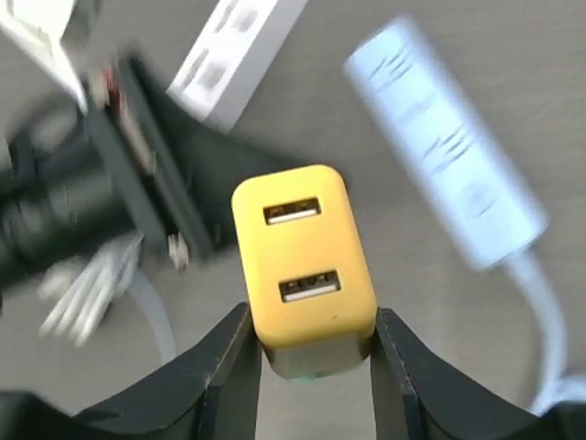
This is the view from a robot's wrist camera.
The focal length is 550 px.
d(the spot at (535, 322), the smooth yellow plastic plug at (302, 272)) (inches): 9.9
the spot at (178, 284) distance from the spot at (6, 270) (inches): 6.9
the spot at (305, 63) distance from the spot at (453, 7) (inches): 4.5
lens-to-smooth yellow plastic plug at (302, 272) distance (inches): 4.4
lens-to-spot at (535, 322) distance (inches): 12.4
